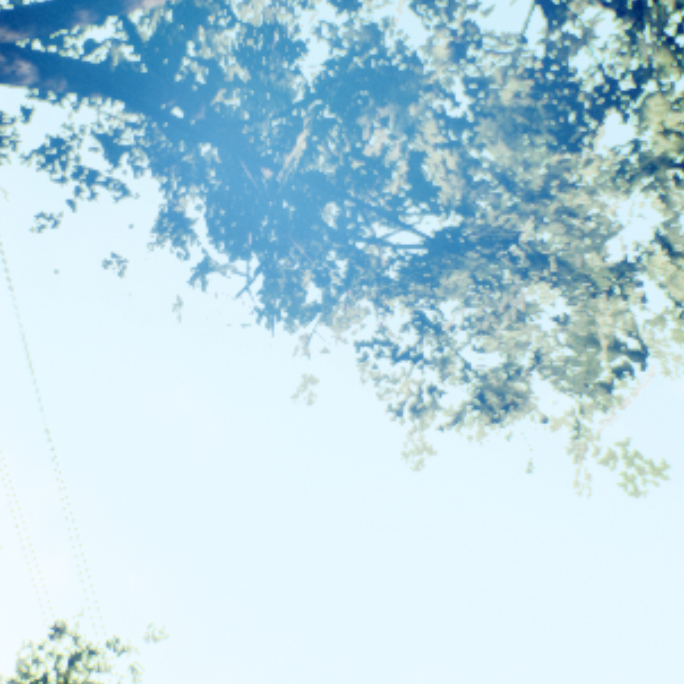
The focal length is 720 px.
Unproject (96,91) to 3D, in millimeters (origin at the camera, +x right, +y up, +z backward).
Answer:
(-2806, 2868, -7714)

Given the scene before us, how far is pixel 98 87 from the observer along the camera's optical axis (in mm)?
7675

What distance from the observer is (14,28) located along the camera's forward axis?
6089 millimetres

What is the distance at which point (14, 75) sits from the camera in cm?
659

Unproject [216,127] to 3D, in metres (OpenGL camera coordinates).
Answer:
(-1.47, 2.49, -7.98)

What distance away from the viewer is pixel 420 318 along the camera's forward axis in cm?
1403

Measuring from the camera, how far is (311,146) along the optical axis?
35.2 ft

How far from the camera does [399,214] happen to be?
12.3 meters

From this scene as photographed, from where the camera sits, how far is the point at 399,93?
19.8ft

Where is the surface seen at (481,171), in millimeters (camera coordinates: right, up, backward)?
(1772, 2317, -9631)

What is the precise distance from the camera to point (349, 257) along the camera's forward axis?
12.7 metres

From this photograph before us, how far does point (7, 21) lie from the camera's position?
6047 millimetres
